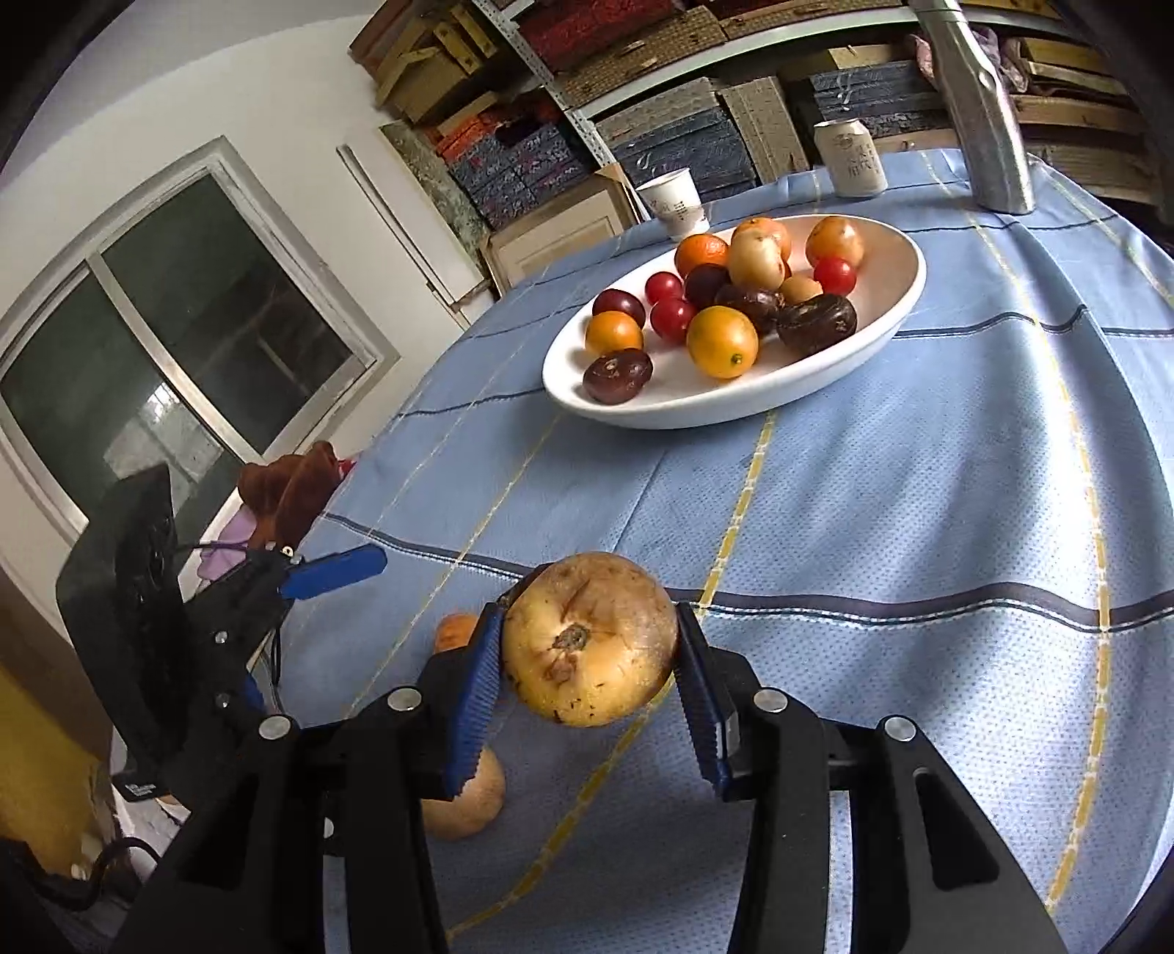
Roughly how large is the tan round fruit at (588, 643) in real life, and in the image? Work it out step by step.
Actual span: about 4.3 cm
Endpoints: (527, 705), (653, 578)
Apparent span = sqrt((653 - 527)^2 + (705 - 578)^2) = 179 px
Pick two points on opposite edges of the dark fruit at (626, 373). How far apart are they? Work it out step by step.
Actual span: about 4.1 cm
Endpoints: (584, 388), (652, 365)
Apparent span = sqrt((652 - 584)^2 + (388 - 365)^2) = 72 px
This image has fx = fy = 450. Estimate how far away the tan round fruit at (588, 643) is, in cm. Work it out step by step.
Depth = focal length * actual span / apparent span = 450 * 4.3 / 179 = 10.8 cm
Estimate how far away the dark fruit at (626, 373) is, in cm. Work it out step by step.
Depth = focal length * actual span / apparent span = 450 * 4.1 / 72 = 25.6 cm
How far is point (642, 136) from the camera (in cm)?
104.3
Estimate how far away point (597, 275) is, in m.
0.543
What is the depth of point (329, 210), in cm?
111.0
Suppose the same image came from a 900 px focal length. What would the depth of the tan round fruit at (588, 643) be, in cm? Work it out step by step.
Depth = focal length * actual span / apparent span = 900 * 4.3 / 179 = 21.6 cm
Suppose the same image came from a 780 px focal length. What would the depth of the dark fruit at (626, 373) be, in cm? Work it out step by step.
Depth = focal length * actual span / apparent span = 780 * 4.1 / 72 = 44.4 cm
